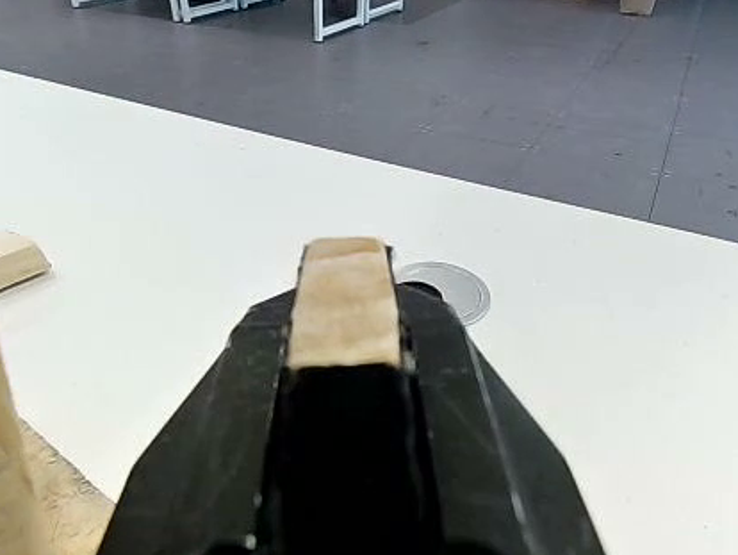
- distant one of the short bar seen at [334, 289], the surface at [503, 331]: The surface at [503, 331]
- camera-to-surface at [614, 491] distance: 8 inches
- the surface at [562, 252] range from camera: 13 inches
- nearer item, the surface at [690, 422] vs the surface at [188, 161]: The surface at [690, 422]
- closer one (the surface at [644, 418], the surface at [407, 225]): The surface at [644, 418]
